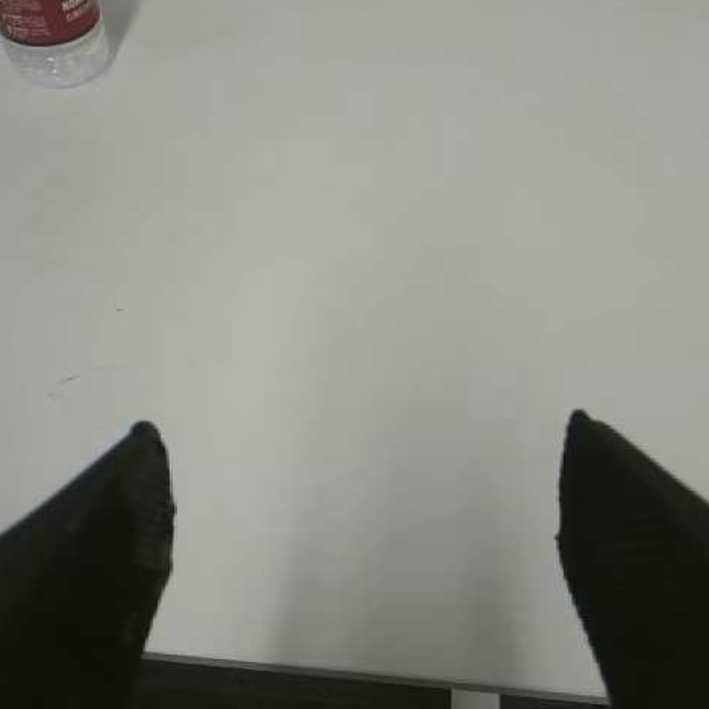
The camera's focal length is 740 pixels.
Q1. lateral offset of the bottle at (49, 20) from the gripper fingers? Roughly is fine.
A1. From here, 7 in left.

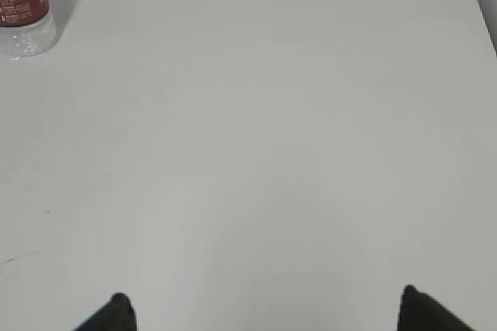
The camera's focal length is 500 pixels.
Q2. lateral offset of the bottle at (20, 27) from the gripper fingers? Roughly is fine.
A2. From here, 8 in left.

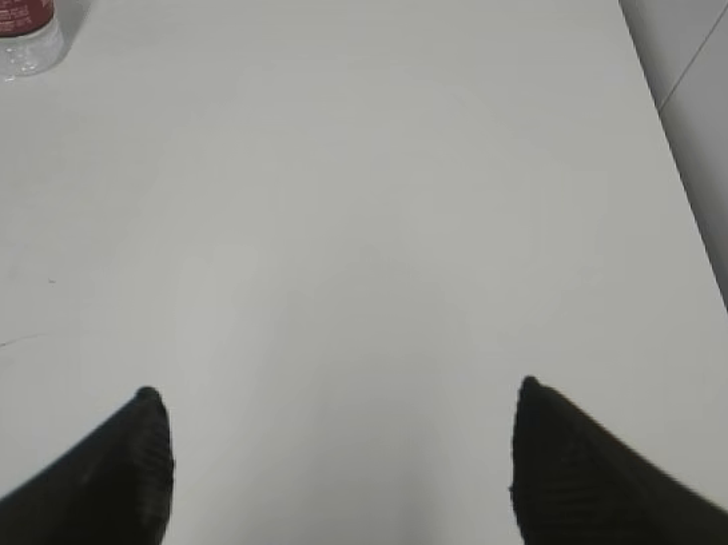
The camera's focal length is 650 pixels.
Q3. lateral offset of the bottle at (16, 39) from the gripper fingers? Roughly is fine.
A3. From here, 9 in left.

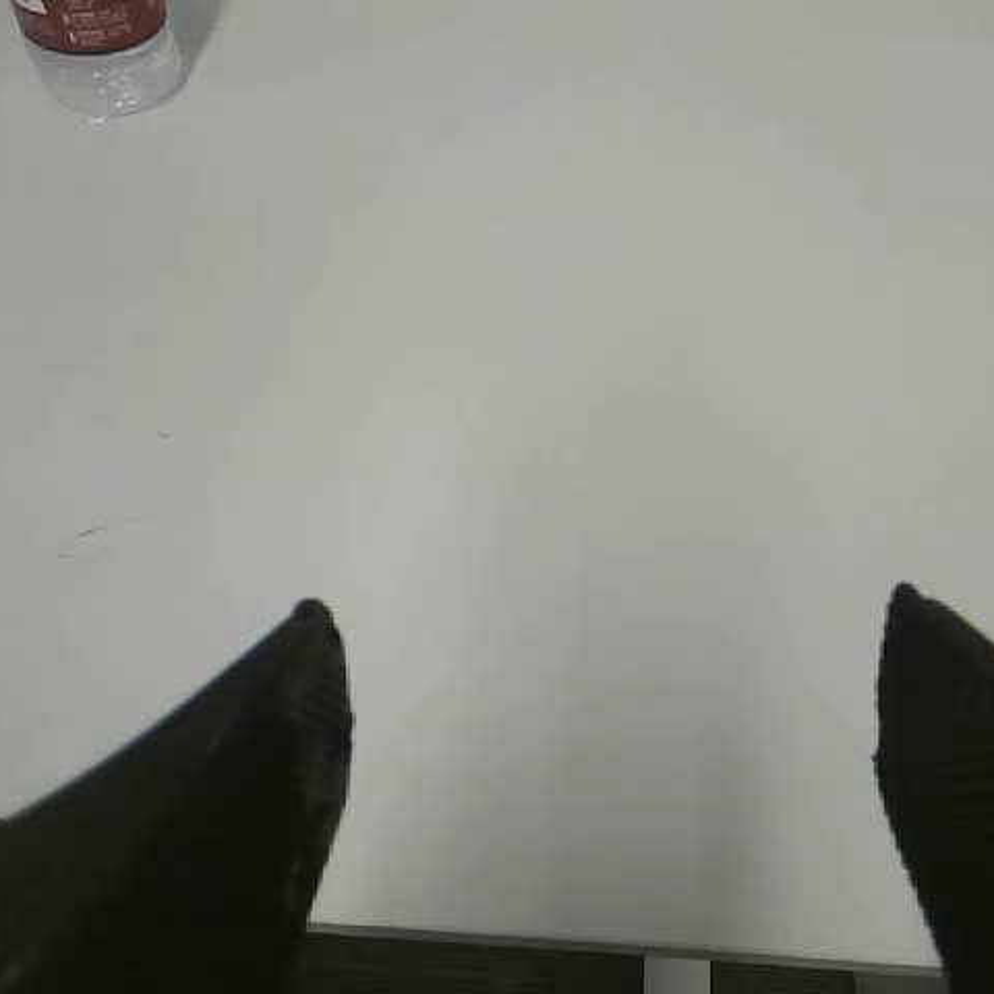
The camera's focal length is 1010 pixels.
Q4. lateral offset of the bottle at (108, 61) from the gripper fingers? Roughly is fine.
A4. From here, 9 in left.

